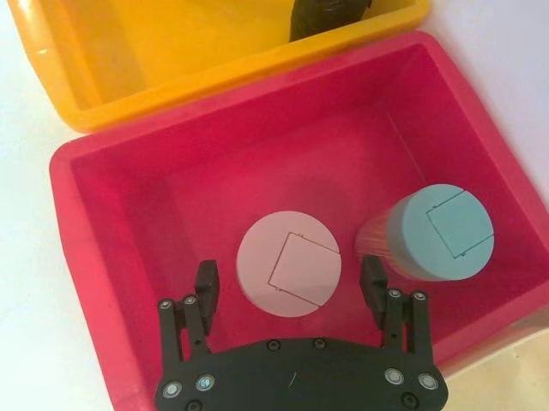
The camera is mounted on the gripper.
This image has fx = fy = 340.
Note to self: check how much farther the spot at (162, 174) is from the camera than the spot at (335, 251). 2.8 inches
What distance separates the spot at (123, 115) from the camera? 7.0 inches
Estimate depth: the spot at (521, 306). 6.9 inches
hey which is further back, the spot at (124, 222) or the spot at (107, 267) The spot at (124, 222)
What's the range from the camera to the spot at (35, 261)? 8.7 inches
